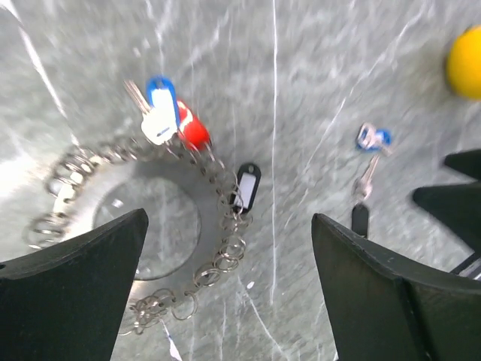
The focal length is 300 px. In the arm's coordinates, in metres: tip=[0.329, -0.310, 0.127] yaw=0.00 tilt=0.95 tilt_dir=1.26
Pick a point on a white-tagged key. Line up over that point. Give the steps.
White-tagged key: at (159, 124)
Going straight down, the gripper lands at: (182, 202)
Gap right in the picture ~ -0.020 m
Gap up in the picture ~ 0.064 m
Picture right, in the arm's axes = (cos(yaw), sin(yaw)) = (cos(0.00), sin(0.00)) = (1.000, 0.000)
Picture up, in the arm's axes = (-sin(yaw), cos(yaw)) = (0.000, 1.000)
Move = gap right * picture right + gap up * picture up = -0.020 * (1.000, 0.000) + 0.064 * (0.000, 1.000) = (-0.020, 0.064) m
Goal = tip + move = (0.329, -0.310) + (-0.020, 0.064) = (0.309, -0.246) m
Length of the move = sqrt((-0.020)**2 + 0.064**2) = 0.067 m
Already lined up (within 0.02 m)? 0.067 >= 0.02, so no
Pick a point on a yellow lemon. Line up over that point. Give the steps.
Yellow lemon: at (463, 64)
Going straight down, the gripper lands at: (182, 202)
Gap right in the picture ~ 0.312 m
Gap up in the picture ~ 0.155 m
Picture right, in the arm's axes = (cos(yaw), sin(yaw)) = (cos(0.00), sin(0.00)) = (1.000, 0.000)
Picture up, in the arm's axes = (-sin(yaw), cos(yaw)) = (0.000, 1.000)
Move = gap right * picture right + gap up * picture up = 0.312 * (1.000, 0.000) + 0.155 * (0.000, 1.000) = (0.312, 0.155) m
Goal = tip + move = (0.329, -0.310) + (0.312, 0.155) = (0.641, -0.155) m
Length of the move = sqrt(0.312**2 + 0.155**2) = 0.348 m
Already lined up (within 0.02 m)? 0.348 >= 0.02, so no
